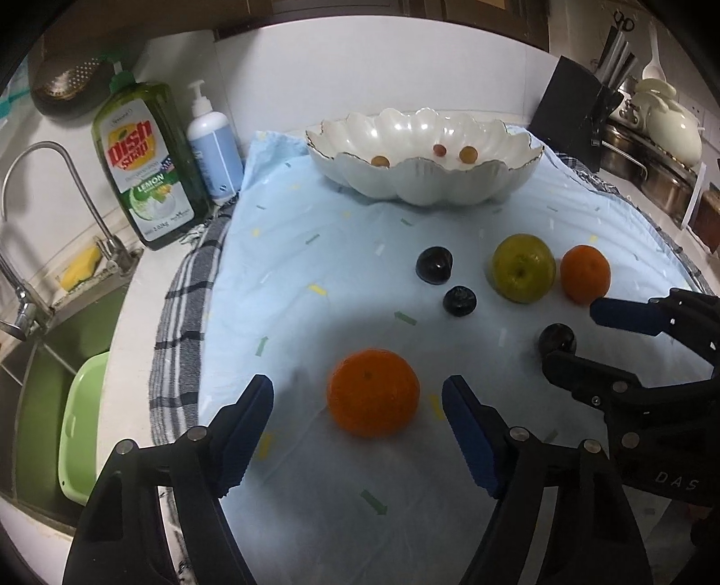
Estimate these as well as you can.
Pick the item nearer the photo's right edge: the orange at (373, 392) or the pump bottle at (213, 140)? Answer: the orange
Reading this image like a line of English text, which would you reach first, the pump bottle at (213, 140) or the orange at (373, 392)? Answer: the pump bottle
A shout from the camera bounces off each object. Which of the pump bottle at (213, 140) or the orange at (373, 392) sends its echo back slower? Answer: the pump bottle
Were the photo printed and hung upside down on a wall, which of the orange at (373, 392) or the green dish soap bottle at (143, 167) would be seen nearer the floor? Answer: the green dish soap bottle
